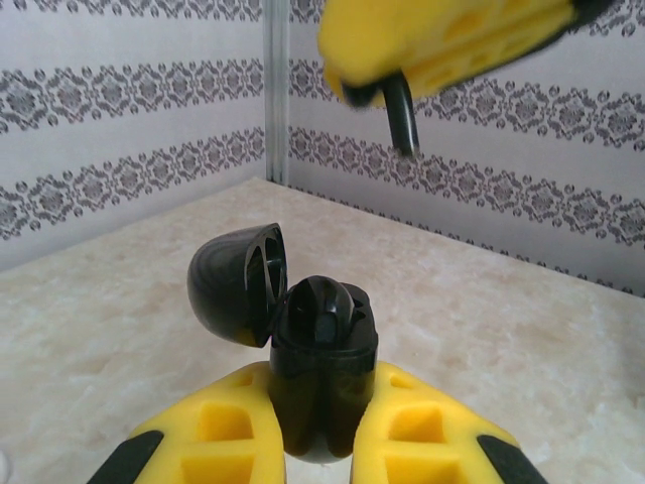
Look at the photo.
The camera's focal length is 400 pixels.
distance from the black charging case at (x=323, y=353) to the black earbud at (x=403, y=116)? 59 mm
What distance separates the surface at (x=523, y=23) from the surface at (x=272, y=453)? 110 mm
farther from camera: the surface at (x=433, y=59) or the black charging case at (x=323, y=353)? the surface at (x=433, y=59)
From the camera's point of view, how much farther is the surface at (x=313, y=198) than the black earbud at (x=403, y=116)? 686 mm
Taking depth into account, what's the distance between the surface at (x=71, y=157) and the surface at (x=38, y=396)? 349 mm
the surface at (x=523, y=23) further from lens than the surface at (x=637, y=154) no
